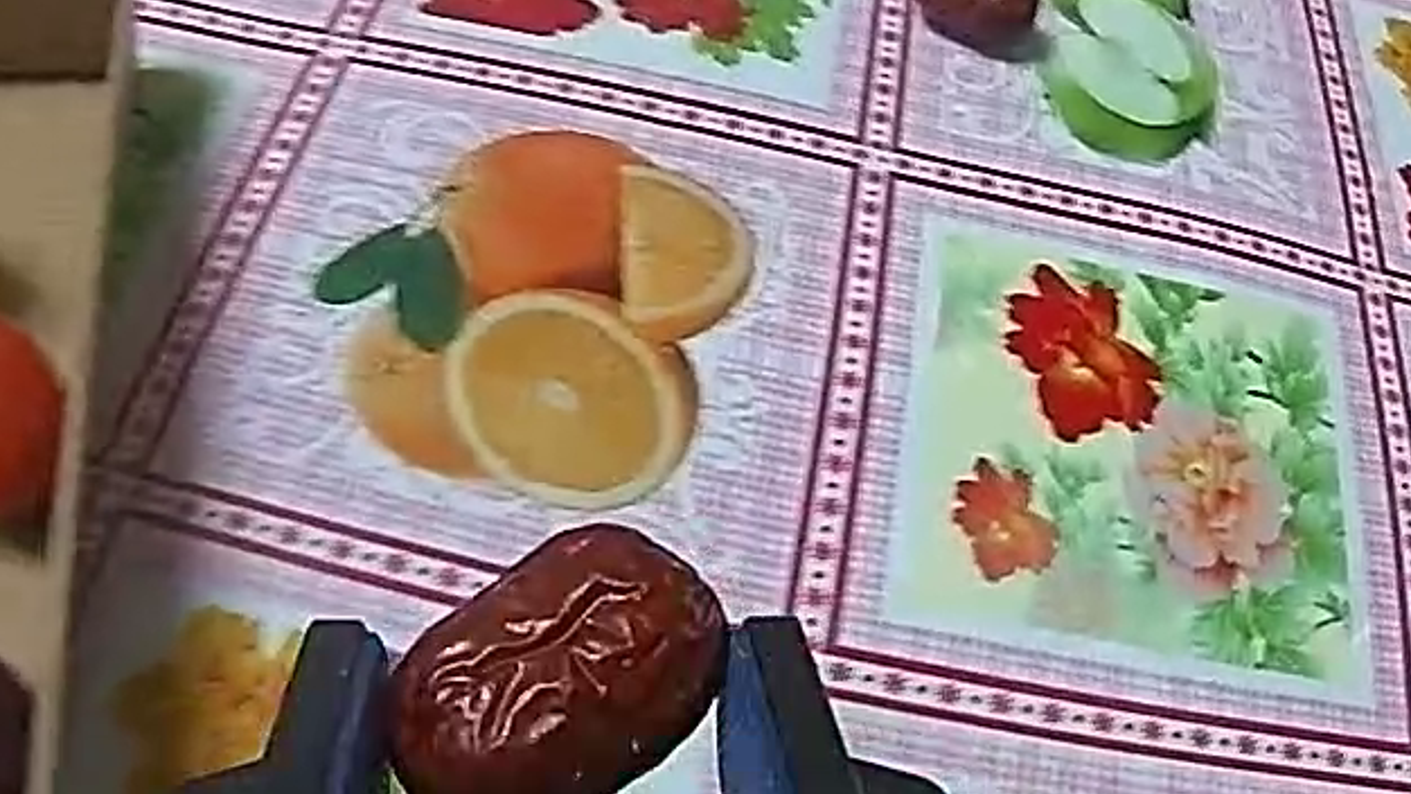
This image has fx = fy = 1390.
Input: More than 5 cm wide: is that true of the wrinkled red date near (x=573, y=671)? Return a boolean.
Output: False
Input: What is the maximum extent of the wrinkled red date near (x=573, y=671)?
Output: 3.1 cm
